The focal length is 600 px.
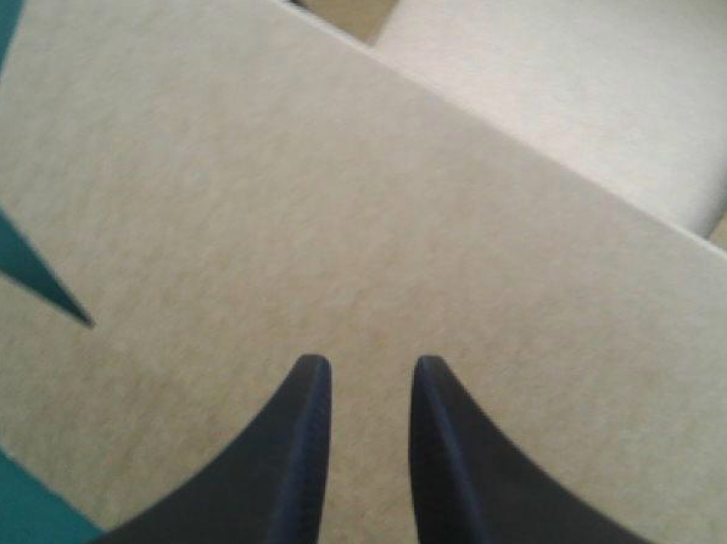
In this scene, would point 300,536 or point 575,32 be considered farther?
point 575,32

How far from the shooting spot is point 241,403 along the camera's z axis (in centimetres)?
28.4

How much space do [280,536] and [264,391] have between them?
22.0 cm

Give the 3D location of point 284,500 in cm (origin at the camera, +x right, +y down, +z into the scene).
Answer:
(-0.9, 2.7, 7.2)

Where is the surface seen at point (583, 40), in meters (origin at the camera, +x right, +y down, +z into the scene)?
(0.121, -0.127, 0.326)

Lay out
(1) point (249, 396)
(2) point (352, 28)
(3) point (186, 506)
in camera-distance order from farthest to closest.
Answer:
(2) point (352, 28)
(1) point (249, 396)
(3) point (186, 506)

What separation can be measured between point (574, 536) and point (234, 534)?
0.035m

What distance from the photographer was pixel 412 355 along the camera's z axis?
262 millimetres

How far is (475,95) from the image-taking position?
1.080 feet

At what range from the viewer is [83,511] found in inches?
12.19

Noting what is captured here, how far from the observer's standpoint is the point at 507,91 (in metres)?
0.327

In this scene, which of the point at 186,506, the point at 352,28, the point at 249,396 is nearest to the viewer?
the point at 186,506

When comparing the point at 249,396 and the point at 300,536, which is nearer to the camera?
the point at 300,536

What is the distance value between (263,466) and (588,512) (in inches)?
1.57

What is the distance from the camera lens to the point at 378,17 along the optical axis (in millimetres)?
337

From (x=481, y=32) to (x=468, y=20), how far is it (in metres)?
0.010

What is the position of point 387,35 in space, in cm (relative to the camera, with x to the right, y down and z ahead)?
(1.4, -13.4, 33.6)

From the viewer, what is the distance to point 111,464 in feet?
1.012

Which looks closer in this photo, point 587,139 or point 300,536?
point 300,536

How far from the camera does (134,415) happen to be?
0.990ft

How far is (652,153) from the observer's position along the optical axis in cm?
31.9

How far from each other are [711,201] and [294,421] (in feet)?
0.982

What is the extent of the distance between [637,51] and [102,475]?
0.357m
